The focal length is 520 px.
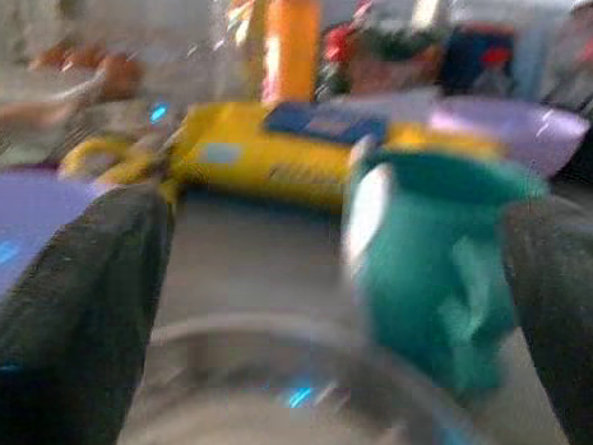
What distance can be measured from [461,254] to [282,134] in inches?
8.85

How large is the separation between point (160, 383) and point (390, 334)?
94 millimetres

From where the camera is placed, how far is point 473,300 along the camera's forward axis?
18.1cm

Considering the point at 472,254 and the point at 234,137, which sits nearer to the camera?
the point at 472,254

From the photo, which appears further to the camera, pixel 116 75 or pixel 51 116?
pixel 116 75

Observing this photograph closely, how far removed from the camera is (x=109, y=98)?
24.51 inches

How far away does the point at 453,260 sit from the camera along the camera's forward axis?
18.9 centimetres

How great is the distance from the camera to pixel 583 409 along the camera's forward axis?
0.234 feet

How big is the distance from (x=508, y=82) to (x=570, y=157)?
0.11m

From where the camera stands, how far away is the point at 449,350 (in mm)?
199

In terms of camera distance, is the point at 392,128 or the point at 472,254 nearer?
the point at 472,254

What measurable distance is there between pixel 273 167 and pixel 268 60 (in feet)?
0.66

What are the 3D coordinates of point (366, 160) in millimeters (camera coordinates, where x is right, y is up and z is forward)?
(32, 29, 237)

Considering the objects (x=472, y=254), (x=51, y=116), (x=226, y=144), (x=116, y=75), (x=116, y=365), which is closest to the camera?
(x=116, y=365)

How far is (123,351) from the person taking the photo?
7.5 cm

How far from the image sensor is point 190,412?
198 mm

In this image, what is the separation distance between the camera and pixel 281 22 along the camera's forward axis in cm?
49.6

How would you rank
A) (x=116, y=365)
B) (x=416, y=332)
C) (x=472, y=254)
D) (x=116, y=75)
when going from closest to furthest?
(x=116, y=365) < (x=472, y=254) < (x=416, y=332) < (x=116, y=75)

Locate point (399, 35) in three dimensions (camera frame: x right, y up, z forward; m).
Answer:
(0.106, 0.191, 0.520)

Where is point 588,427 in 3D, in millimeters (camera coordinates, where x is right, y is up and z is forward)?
(40, -28, 71)

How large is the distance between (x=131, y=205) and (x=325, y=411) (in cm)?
13.9

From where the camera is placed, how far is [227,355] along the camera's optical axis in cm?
21.5

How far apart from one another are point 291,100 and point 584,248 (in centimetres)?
47.1
